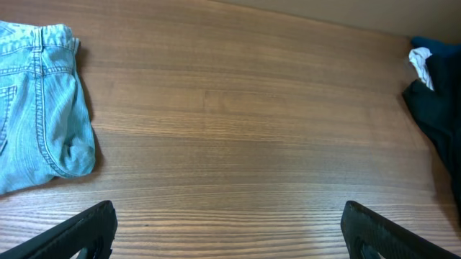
[request] Tell me the sideways distance I'd have to cover to line up with the jeans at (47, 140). (in meters) Answer in JSON. Positive means right.
[reply] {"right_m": -0.230}
[request] Given the gripper's current pointing direction, how far ahead of the fingertips is the jeans in meters? Answer in JSON.
[reply] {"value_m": 0.184}
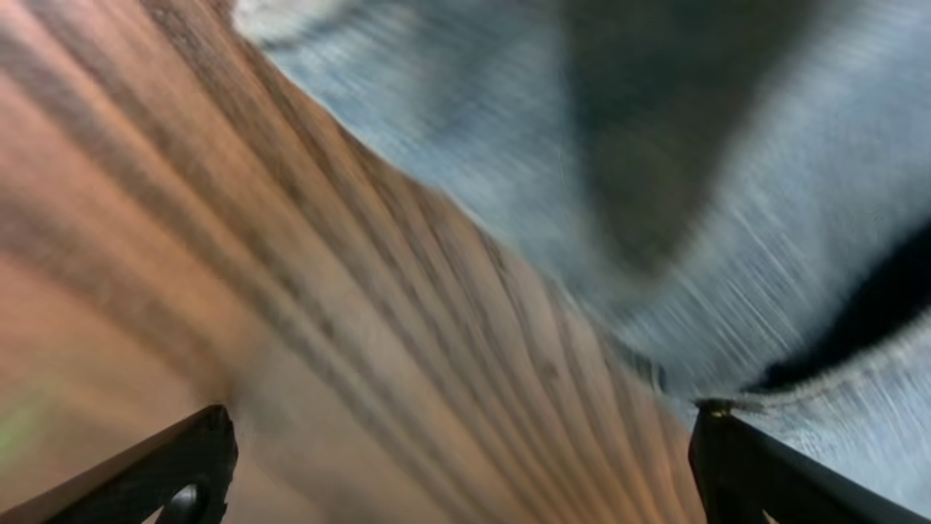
[request] Tell me the sideways distance I'd have to cover to line up with the jeans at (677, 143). (in meters) Answer in JSON. Positive means right.
[reply] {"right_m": 0.033}
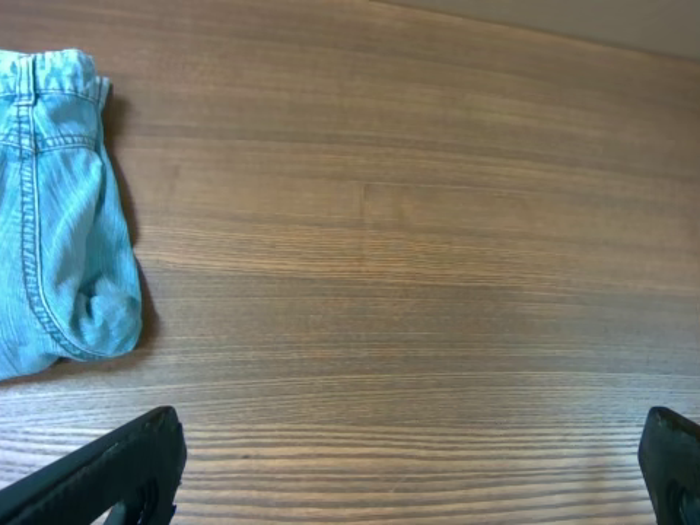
[request] Tell me the sideways distance I'd have to cover to line up with the jeans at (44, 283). (in meters) Answer in JSON. Use signs: + is right.
[reply] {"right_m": -0.231}
